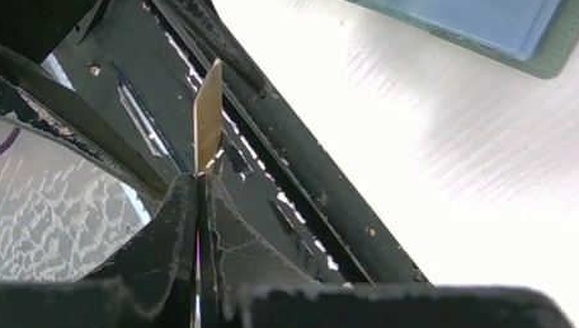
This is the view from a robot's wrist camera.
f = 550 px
the surface at (x=257, y=37) depth from viewpoint - 35 cm
measured depth of the surface at (x=98, y=154) - 17 cm
viewer distance to the surface at (x=401, y=12) - 28 cm
range to the surface at (x=505, y=224) - 28 cm
camera-to-surface at (x=367, y=19) distance - 30 cm
the surface at (x=479, y=134) z-depth - 28 cm
the surface at (x=507, y=239) range from camera - 28 cm
